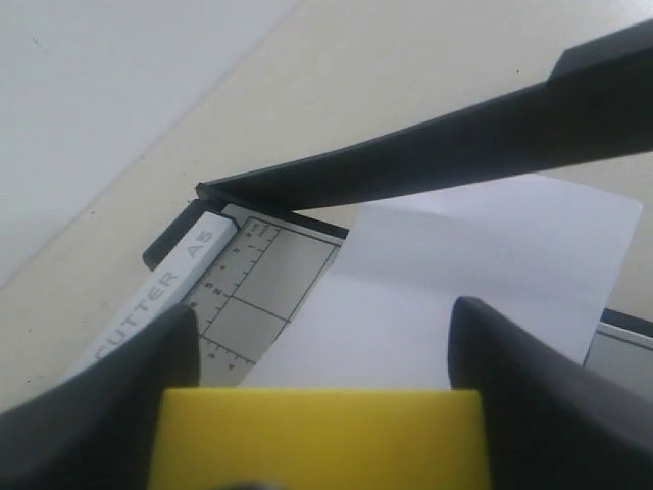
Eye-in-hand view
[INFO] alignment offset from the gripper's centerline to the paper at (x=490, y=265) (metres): right by 0.068, down by 0.020
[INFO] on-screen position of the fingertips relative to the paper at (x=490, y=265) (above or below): below
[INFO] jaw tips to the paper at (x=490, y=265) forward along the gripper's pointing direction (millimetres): 92
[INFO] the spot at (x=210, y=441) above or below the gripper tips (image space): below
